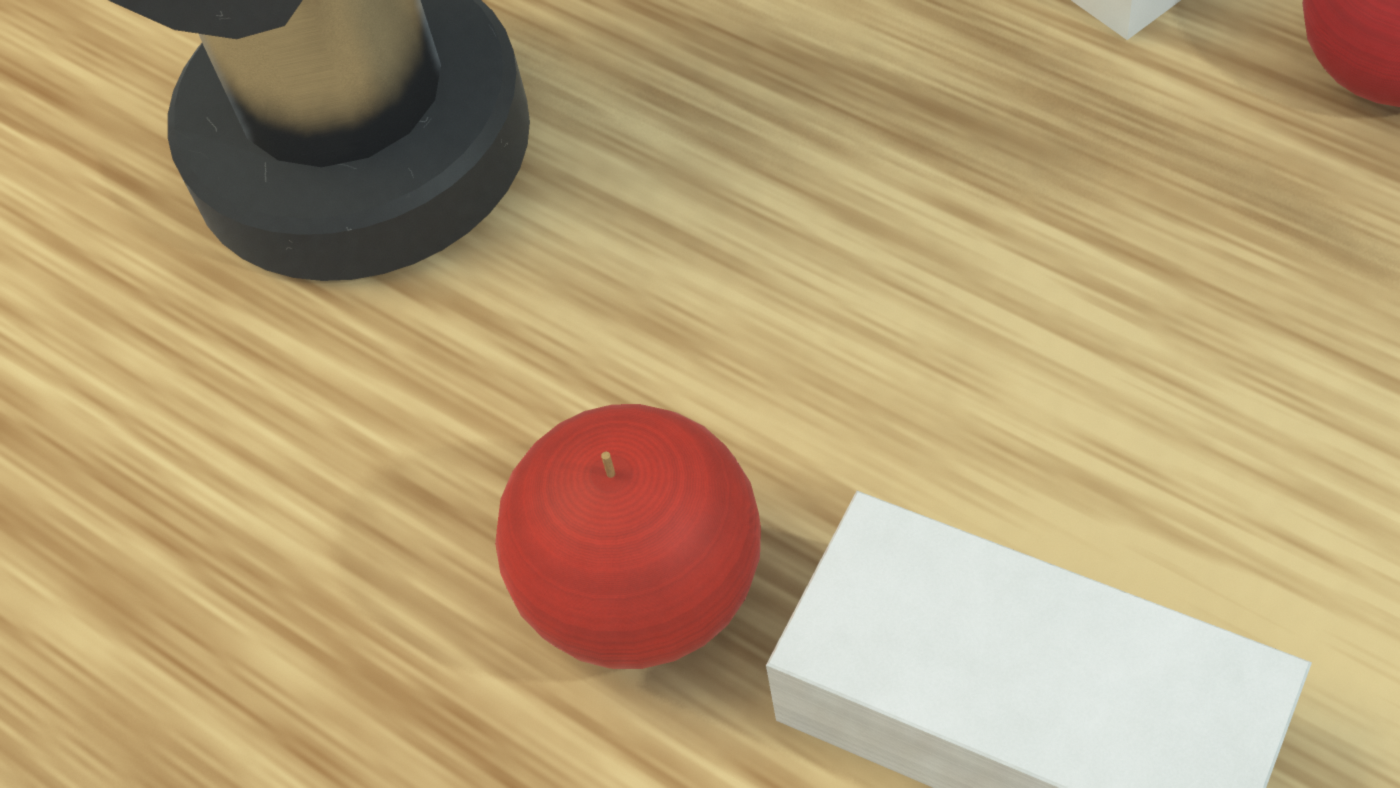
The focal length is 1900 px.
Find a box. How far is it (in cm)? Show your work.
Position in the image: (1018, 669)
Endpoints: (799, 602), (1268, 779)
Size in pixels = √((1268 - 799)² + (779 - 602)²) = 501 px
True size ≈ 13.6 cm
Distance = focal length · true size / size in pixels = 1900 · 13.6 / 501 = 51.6 cm
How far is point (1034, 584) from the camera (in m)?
0.541
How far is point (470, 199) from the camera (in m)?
0.671
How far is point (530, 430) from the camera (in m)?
0.637
